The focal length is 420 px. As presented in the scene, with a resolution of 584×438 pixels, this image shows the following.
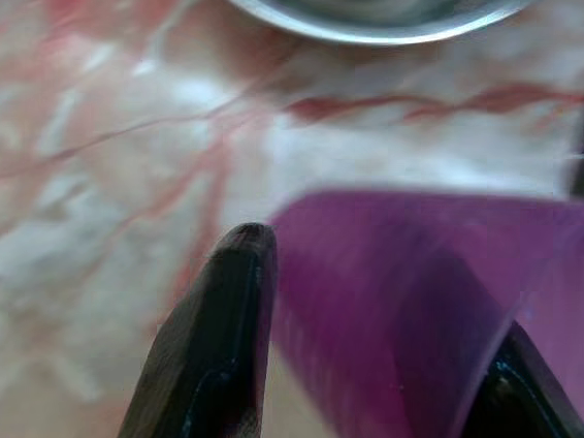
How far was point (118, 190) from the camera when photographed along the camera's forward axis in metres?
0.206

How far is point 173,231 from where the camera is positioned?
19.9 centimetres

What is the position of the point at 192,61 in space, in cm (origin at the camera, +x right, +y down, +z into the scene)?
(-5.1, -8.1, 21.2)

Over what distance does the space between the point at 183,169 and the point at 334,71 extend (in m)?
0.088

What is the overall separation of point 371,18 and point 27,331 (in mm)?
214

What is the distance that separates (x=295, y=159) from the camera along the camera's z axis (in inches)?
7.77

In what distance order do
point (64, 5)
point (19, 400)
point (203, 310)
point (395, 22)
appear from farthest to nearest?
point (64, 5)
point (19, 400)
point (395, 22)
point (203, 310)

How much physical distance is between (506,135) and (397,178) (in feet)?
0.173

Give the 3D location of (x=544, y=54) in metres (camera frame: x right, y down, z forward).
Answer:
(0.118, -0.077, 0.191)

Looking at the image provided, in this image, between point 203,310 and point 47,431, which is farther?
point 47,431

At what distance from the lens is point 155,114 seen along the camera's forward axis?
0.210m

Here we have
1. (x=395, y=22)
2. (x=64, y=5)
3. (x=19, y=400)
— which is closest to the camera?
(x=395, y=22)

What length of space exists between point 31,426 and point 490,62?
27.3 cm

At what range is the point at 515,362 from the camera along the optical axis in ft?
0.202

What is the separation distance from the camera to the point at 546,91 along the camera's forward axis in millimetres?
188

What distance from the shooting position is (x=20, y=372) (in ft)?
0.652

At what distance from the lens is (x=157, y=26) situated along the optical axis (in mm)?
219

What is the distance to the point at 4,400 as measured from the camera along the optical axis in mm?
198

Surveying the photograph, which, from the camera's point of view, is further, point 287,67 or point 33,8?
point 33,8

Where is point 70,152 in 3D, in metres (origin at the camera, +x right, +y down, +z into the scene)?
(-0.114, -0.034, 0.213)

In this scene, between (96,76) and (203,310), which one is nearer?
(203,310)

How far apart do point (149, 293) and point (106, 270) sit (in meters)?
0.025

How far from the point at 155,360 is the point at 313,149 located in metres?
0.146
